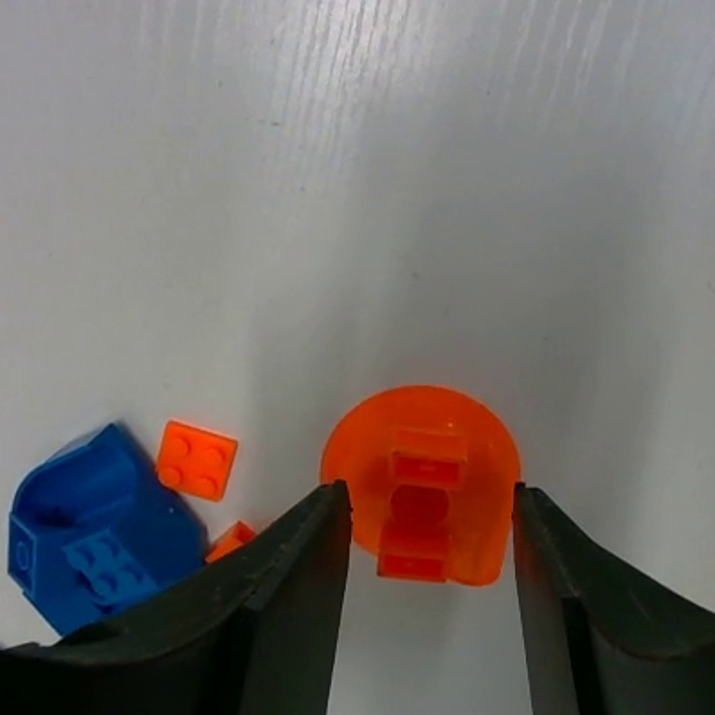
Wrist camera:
Which side of the small orange brick @ (195,458) is its far side from the gripper, right or left, as the camera sees it?
Left.

Which way, leftward or rightward in the camera's view, must the orange round lego @ (427,465) be slid to knock into the small orange brick @ (195,458)?
Leftward.

